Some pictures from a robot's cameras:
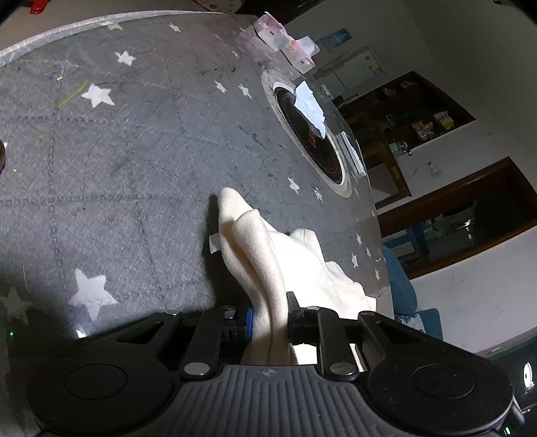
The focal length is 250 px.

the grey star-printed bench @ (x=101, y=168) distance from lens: 0.117m.
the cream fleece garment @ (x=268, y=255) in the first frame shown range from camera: 0.136m.
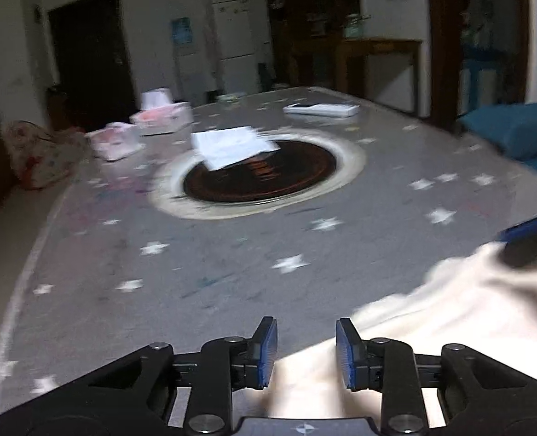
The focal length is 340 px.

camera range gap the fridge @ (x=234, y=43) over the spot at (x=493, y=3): 1.501m.
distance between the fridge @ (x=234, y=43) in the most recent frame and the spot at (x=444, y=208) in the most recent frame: 4.532m.
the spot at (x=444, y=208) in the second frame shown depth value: 0.338m.
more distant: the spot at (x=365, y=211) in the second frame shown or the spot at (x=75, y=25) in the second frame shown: The spot at (x=75, y=25) in the second frame shown.
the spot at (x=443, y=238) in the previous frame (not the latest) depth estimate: 3.395m.
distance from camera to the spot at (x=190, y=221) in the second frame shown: 0.393m.
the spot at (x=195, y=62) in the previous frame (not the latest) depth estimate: 0.235m.
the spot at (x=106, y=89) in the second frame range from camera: 4.144m.
